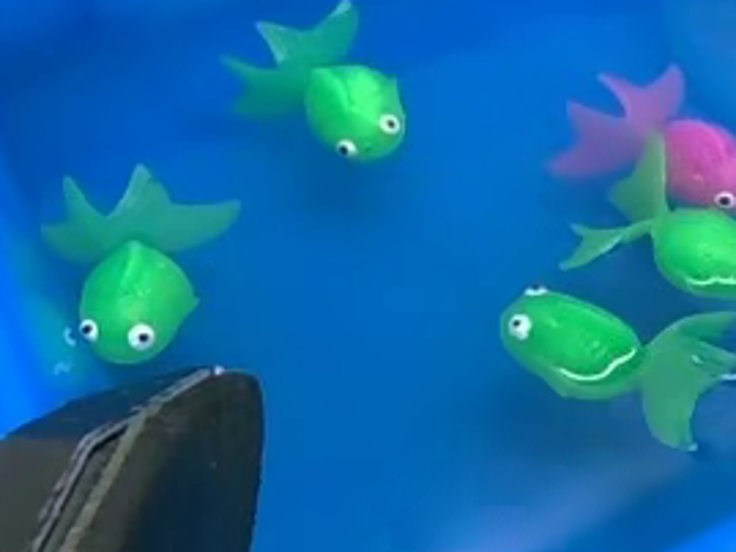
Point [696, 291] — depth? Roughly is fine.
about 18 cm
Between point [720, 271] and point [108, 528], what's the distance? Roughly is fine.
about 13 cm
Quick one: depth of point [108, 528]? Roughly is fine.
about 7 cm
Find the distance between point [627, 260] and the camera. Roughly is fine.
about 19 cm
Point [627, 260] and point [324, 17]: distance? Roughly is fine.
about 8 cm
